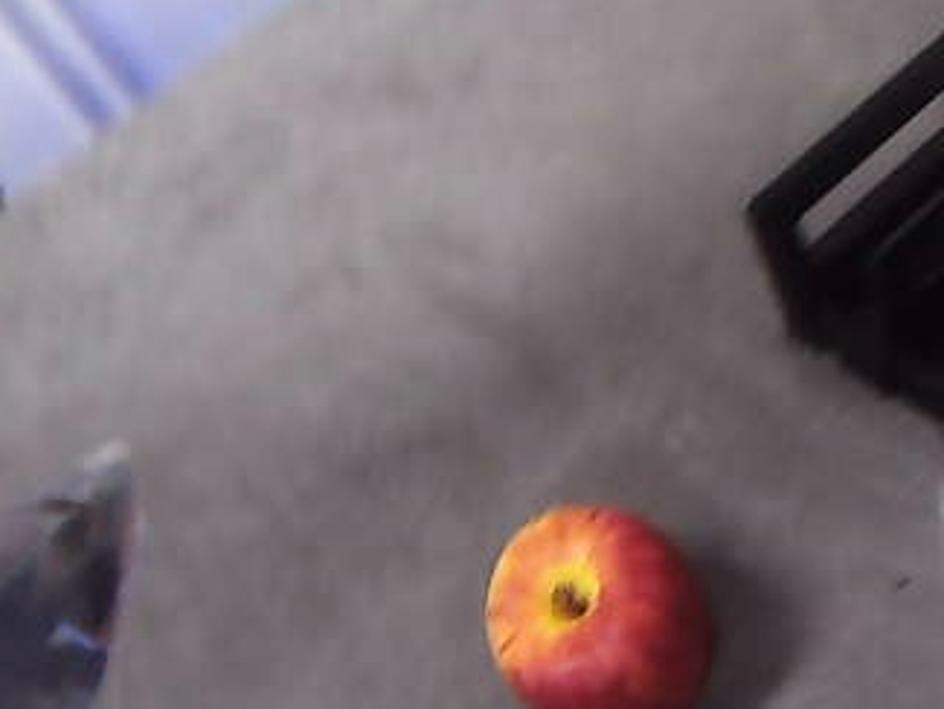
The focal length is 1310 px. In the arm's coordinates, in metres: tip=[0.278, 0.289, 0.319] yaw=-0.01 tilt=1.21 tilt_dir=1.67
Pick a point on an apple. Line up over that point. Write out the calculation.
Apple: pixel (599, 629)
Where the gripper would land: below the image
Error right in the image: about -0.051 m
Error up in the image: about 0.130 m
Image right, in the arm's axes = (cos(yaw), sin(yaw)) = (cos(-0.01), sin(-0.01)) = (1.000, -0.010)
Image up, in the arm's axes = (-sin(yaw), cos(yaw)) = (0.010, 1.000)
Move = error right * image right + error up * image up = -0.051 * (1.000, -0.010) + 0.130 * (0.010, 1.000) = (-0.050, 0.131) m
Goal = tip + move = (0.278, 0.289) + (-0.050, 0.131) = (0.228, 0.420) m
Distance to move = sqrt((-0.050)^2 + 0.131^2) = 0.140 m
Lined up to begin with (within 0.02 m)? 0.140 >= 0.02, so no
